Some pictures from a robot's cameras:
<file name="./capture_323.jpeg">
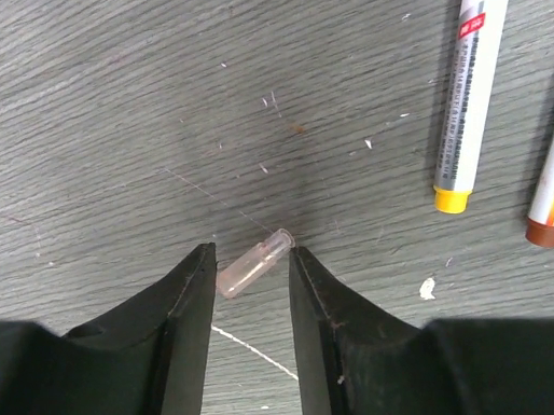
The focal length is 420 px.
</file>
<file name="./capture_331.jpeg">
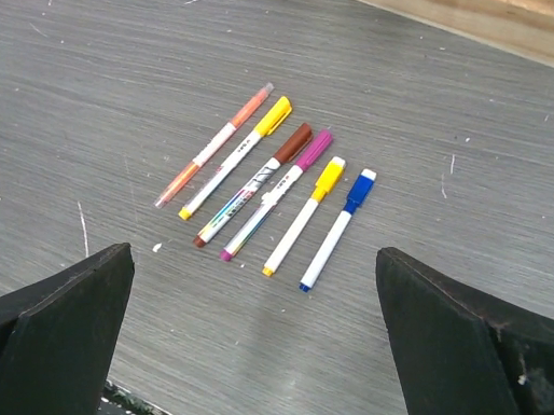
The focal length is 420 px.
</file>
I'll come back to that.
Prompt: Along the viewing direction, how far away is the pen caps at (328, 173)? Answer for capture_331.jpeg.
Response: 34.9 cm

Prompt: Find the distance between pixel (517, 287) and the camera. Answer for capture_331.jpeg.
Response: 31.2 cm

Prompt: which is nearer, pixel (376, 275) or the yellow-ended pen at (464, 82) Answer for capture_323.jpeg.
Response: the yellow-ended pen at (464, 82)

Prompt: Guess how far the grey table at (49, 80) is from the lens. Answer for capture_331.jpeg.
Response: 44.6 cm

